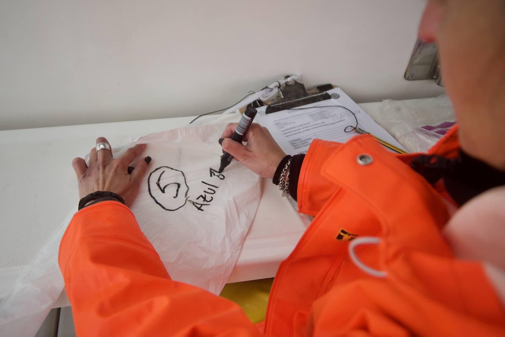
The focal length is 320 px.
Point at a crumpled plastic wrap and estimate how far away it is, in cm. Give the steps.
Pixel: (416, 121)
Endpoints: (376, 121), (454, 121)
Size in pixels = 454 - 376 = 78 px
True size: about 16.1 cm
Depth = focal length * true size / size in pixels = 320 * 16.1 / 78 = 66.1 cm
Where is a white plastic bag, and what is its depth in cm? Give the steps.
Pixel: (195, 204)
Endpoints: (181, 128), (213, 292)
Size in pixels = sqrt((213 - 181)^2 + (292 - 128)^2) = 167 px
True size: about 26.4 cm
Depth = focal length * true size / size in pixels = 320 * 26.4 / 167 = 50.6 cm
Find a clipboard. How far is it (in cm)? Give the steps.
Pixel: (319, 95)
Endpoints: (250, 104), (403, 146)
Size in pixels = sqrt((403 - 250)^2 + (146 - 104)^2) = 159 px
True size: about 32.4 cm
Depth = focal length * true size / size in pixels = 320 * 32.4 / 159 = 65.2 cm
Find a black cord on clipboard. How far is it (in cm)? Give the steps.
Pixel: (302, 108)
Endpoints: (263, 102), (357, 121)
Size in pixels = sqrt((357 - 263)^2 + (121 - 102)^2) = 96 px
True size: about 18.6 cm
Depth = focal length * true size / size in pixels = 320 * 18.6 / 96 = 62.0 cm
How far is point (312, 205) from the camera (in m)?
0.48
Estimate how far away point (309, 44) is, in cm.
61.5
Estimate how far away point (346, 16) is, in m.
0.59
